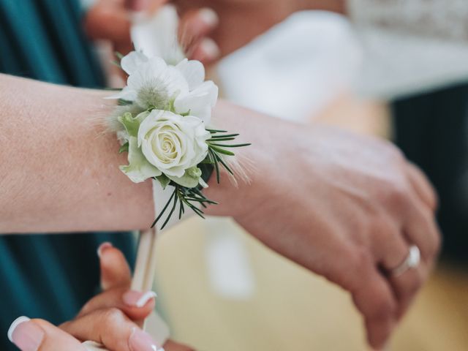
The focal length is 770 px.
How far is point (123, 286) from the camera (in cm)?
44.6
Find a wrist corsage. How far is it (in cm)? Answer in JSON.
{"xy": [170, 130], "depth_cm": 37.7}
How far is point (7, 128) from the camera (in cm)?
39.7
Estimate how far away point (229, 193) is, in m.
0.440
